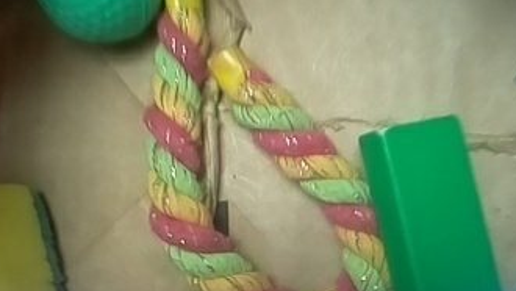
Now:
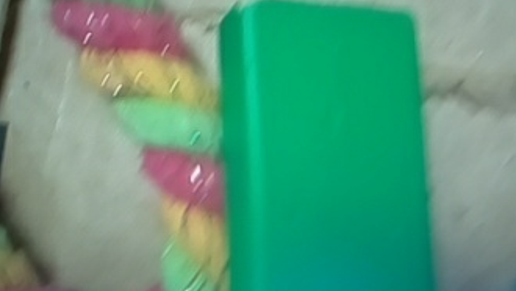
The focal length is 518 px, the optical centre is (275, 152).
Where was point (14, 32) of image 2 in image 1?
[215, 143]
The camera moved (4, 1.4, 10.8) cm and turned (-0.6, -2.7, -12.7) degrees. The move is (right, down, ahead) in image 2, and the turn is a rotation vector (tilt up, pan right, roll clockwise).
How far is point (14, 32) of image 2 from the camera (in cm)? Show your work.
Same point in image 1: (215, 143)
Lens distortion: too large to triangulate
Estimated depth ≈ 10.4 cm
